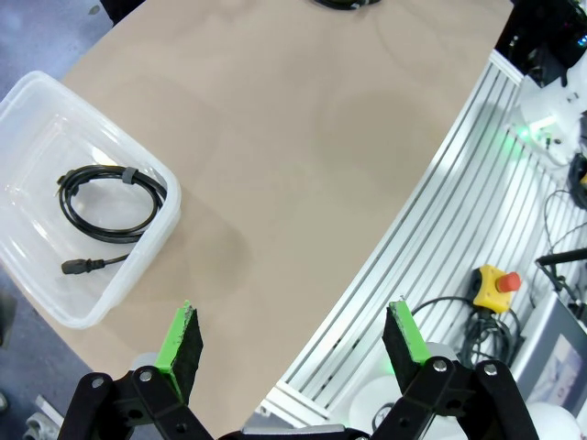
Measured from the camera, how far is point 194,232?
0.43 m

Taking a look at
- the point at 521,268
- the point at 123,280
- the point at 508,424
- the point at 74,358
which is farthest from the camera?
the point at 74,358

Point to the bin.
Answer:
(101, 302)

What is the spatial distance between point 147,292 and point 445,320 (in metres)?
0.54

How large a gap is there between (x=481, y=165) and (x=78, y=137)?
2.593ft

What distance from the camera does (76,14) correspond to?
56.61 inches

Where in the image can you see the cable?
[111, 202]

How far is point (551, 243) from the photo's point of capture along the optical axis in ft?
2.14

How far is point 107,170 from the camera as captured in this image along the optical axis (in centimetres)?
36.1

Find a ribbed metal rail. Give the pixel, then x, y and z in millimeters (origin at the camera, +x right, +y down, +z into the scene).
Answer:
[432,230], at (278, 7, 622)

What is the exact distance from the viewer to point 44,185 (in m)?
0.41

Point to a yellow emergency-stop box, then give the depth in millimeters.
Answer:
(494, 283), 553 millimeters

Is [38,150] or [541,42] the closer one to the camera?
[38,150]

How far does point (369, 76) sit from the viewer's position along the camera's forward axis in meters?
0.50

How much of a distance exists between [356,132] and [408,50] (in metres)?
0.21

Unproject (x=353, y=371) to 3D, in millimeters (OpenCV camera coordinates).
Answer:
(113, 266, 567)

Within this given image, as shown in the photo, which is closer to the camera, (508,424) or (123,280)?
(508,424)

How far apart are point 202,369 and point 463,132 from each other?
27.57 inches

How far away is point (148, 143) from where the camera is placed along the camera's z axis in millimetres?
447

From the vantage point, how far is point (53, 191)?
0.41 metres

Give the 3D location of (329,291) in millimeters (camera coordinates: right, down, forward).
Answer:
(50, 87, 437)
